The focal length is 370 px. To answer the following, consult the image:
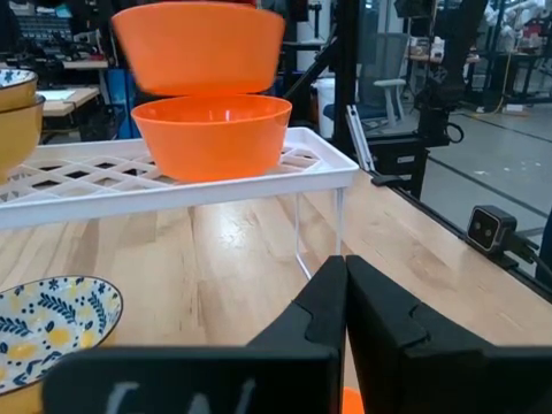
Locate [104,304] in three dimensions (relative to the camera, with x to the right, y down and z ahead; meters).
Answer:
(-0.137, 0.079, 0.313)

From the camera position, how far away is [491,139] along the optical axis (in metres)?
3.326

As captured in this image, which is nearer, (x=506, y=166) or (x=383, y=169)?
(x=383, y=169)

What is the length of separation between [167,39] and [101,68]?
3.636 metres

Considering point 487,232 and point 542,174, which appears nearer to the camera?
point 487,232

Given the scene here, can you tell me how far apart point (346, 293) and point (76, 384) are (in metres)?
0.060

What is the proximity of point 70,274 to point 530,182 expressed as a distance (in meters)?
2.756

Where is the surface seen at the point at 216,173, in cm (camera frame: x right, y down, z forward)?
(-3.9, -2.3, 25.8)

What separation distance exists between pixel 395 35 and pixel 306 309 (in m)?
3.861

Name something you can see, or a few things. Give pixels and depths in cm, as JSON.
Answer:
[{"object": "held bowl", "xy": [198, 46], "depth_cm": 22.8}]

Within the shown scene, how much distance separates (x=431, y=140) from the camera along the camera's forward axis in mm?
845

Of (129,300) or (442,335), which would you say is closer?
(442,335)

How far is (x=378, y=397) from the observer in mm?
72

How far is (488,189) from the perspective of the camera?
2269 millimetres

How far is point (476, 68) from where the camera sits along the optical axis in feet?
12.228

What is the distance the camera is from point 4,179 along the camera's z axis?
0.268 meters

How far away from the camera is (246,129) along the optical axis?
24.8cm

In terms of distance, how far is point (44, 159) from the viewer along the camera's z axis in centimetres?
33.5
